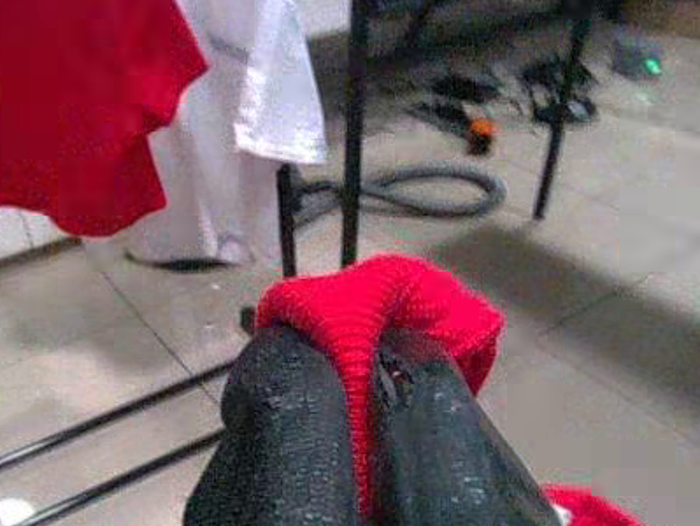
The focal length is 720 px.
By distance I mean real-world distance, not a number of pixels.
Euclidean distance the point at (185, 391) to the point at (132, 7)	623 mm
depth order the point at (271, 412) vs the point at (185, 391) - farther	the point at (185, 391)
distance from camera to the point at (183, 123)	852 mm
camera-to-point at (323, 316) distance	80 mm
